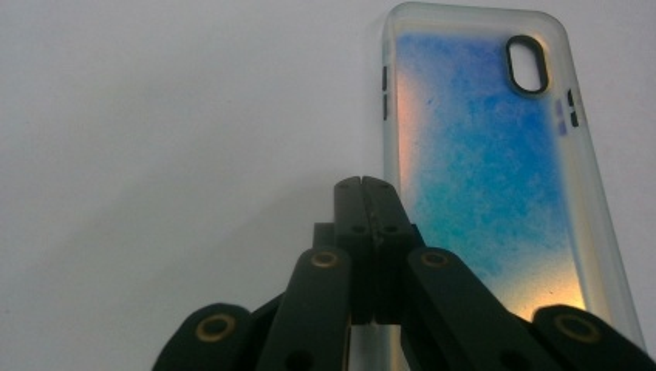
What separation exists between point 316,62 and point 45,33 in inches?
4.23

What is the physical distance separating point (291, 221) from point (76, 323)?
7.1 cm

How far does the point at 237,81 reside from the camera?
0.132 meters

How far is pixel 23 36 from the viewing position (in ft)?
0.428

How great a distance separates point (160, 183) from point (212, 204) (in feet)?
0.066

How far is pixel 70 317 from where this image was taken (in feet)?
0.327

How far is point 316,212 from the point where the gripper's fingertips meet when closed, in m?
0.014

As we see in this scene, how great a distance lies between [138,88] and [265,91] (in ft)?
0.158

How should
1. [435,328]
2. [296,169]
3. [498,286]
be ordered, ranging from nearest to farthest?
[435,328] → [498,286] → [296,169]

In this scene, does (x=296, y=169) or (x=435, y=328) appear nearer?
(x=435, y=328)

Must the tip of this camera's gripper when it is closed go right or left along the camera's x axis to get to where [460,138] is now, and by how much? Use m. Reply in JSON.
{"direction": "right", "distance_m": 0.034}

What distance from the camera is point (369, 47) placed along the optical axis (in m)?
0.143

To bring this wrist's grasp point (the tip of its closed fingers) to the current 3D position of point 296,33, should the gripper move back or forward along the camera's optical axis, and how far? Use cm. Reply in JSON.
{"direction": "forward", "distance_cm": 2.9}

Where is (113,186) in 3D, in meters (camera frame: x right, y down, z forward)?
(-0.073, 0.000, 0.114)

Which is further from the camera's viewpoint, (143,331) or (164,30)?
(164,30)

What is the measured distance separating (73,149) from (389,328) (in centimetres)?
12.1

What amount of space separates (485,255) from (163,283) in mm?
98

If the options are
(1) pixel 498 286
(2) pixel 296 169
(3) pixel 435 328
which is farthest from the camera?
(2) pixel 296 169

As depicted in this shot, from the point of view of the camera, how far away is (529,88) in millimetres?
123

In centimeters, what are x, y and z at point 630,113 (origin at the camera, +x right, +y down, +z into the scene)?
(12.8, -3.1, 14.2)

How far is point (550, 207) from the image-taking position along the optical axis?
4.06 inches

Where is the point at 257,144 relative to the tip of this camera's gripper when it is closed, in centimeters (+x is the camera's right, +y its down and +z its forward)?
(-3.6, -2.3, 1.0)

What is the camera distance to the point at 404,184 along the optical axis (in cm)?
10.2

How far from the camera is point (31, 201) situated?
110 mm

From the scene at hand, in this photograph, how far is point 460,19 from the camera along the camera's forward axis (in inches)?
5.31

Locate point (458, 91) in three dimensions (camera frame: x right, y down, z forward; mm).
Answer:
(46, -33, 118)
